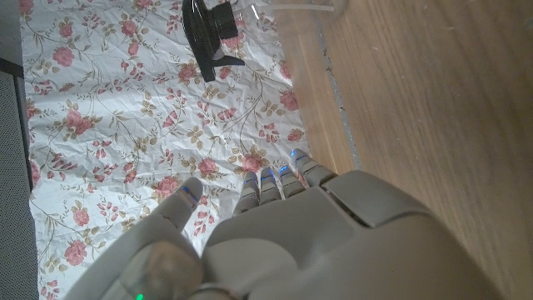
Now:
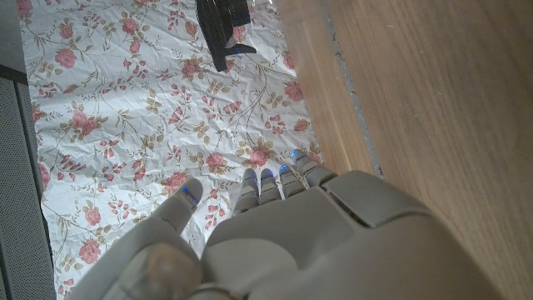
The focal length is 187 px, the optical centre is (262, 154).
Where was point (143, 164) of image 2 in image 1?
[135, 166]
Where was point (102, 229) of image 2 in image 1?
[90, 230]
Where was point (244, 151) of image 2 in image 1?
[237, 158]
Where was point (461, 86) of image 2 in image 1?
[439, 115]
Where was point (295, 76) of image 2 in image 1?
[291, 85]
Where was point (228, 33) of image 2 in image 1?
[215, 45]
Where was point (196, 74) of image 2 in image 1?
[192, 79]
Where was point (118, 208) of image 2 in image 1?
[107, 210]
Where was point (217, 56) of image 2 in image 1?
[205, 67]
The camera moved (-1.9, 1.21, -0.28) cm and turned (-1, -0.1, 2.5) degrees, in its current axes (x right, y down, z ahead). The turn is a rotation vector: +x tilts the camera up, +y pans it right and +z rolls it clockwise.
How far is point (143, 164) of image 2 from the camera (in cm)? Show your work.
In image 1: (135, 166)
Lens distortion: small
Corrected for the turn = (135, 166) rotated by (1, 0.1, -2.5) degrees = (136, 168)
Parallax in x = 136 - 143 = -7 px, too small to triangulate
Depth by eye ≈ 52.4 cm
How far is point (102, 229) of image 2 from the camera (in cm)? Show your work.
In image 1: (90, 230)
Lens distortion: small, but non-square pixels can throw off triangulation
Depth by eye ≈ 52.2 cm
